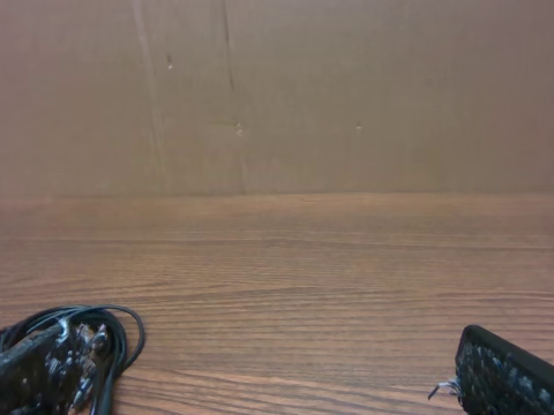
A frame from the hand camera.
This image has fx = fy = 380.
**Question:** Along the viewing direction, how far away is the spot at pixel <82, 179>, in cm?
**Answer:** That's 70.0 cm.

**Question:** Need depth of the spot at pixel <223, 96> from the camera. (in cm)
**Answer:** It's about 59.7 cm away.

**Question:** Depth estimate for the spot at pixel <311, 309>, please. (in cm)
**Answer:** It's about 37.7 cm away.

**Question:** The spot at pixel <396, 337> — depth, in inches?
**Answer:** The depth is 13.2 in.

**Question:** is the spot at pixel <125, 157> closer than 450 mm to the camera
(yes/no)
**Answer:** no

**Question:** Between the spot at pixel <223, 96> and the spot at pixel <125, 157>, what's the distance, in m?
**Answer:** About 0.217 m, straight-line.

